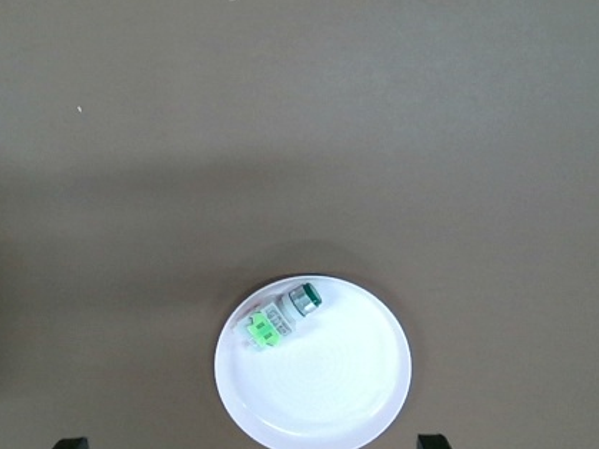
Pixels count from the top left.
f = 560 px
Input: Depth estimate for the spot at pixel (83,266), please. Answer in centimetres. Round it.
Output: 52 centimetres from the camera.
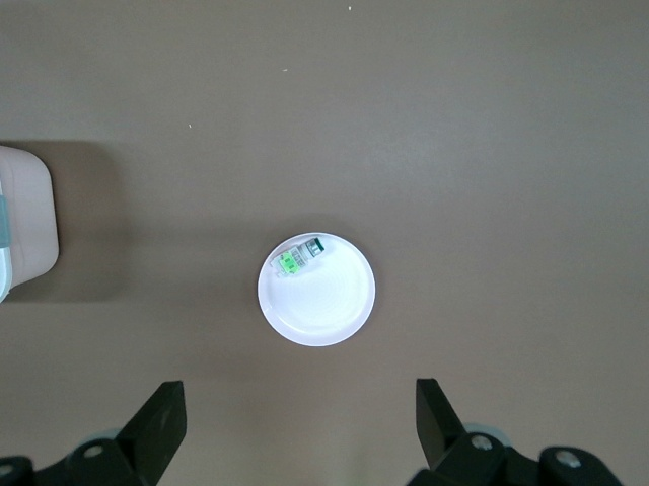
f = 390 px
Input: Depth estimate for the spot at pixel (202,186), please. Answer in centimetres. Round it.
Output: 61 centimetres from the camera.
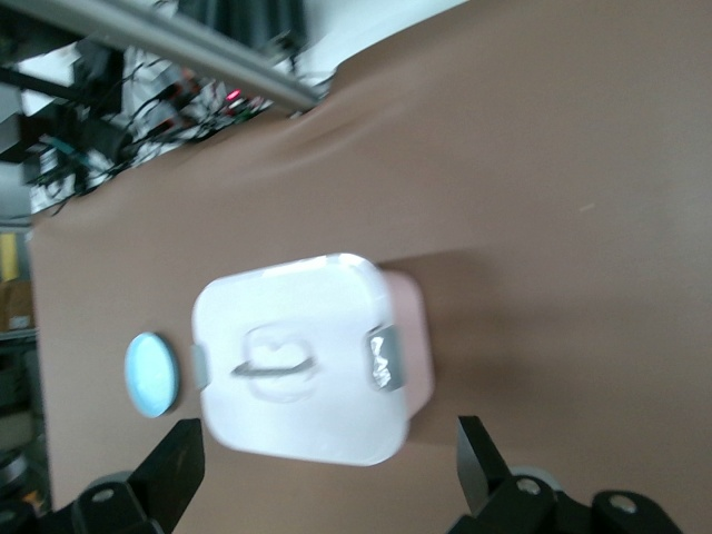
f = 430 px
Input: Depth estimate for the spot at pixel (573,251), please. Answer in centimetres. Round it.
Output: 49 centimetres from the camera.
